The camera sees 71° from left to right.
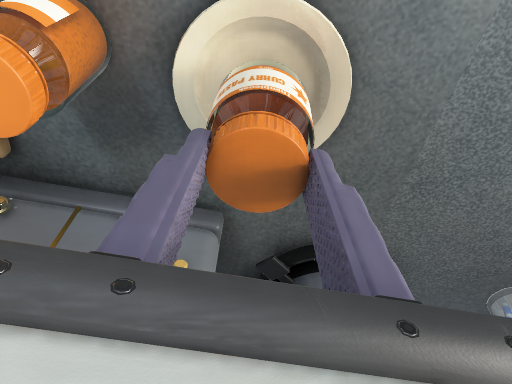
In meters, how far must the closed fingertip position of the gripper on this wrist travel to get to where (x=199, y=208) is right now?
0.180

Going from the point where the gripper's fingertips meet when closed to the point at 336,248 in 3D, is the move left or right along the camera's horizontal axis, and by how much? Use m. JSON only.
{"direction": "right", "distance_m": 0.027}

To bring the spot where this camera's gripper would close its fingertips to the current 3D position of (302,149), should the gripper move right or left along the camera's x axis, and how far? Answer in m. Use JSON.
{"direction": "right", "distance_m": 0.023}

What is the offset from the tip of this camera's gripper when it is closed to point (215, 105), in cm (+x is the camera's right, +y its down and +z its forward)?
(-2.5, -3.2, 0.5)

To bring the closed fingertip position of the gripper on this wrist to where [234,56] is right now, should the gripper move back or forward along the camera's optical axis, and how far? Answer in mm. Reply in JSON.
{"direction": "forward", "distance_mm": 70}

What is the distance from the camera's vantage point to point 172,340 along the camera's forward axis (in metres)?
0.062

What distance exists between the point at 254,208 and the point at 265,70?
8.6 centimetres

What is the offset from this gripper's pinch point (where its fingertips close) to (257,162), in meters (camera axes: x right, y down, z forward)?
(0.000, 0.004, -0.020)

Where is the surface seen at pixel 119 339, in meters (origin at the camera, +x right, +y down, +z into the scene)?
(-0.024, 0.026, 0.062)

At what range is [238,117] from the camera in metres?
0.188

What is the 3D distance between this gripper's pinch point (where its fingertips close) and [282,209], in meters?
0.180

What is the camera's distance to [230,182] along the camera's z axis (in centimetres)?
19.7

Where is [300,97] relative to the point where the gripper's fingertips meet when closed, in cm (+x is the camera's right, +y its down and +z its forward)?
(2.5, -3.7, 0.7)

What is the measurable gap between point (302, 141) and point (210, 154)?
4.8 centimetres

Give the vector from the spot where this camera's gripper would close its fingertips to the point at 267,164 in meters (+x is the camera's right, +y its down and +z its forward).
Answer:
(0.005, 0.005, -0.019)

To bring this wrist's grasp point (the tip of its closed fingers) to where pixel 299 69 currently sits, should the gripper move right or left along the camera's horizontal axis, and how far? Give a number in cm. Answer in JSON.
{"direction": "right", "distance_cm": 3.3}

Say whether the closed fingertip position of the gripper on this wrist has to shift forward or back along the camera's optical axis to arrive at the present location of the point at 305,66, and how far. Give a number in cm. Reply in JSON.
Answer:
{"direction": "forward", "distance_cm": 7.2}

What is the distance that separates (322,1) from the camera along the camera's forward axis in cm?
25.8

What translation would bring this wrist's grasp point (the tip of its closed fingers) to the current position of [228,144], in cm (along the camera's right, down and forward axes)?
(-1.5, -0.5, -2.6)

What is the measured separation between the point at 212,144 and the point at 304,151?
48 millimetres
